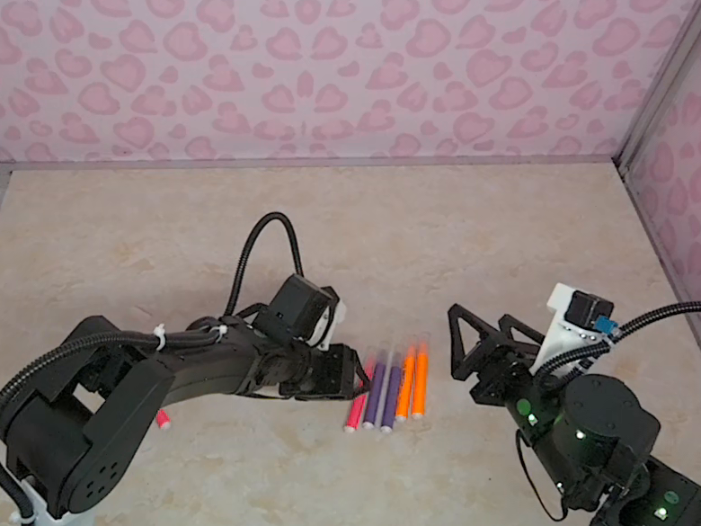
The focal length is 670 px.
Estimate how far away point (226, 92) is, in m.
1.142
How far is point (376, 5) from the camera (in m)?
1.036
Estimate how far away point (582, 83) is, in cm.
114.0
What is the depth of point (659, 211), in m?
1.193
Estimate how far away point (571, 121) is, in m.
1.207
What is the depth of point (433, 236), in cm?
113.5
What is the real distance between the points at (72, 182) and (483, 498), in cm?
84.3
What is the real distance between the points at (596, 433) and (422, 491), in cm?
38.6
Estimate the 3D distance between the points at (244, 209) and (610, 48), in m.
0.653
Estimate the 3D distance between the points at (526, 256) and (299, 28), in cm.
52.0
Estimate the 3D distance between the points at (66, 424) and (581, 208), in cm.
98.5
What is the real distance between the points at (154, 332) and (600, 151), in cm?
102.4
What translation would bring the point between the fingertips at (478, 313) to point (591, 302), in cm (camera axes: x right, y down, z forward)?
6.5, -2.7, -12.5
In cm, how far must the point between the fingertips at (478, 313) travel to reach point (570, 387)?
18.7
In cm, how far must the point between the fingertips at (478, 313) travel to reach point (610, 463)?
22.0
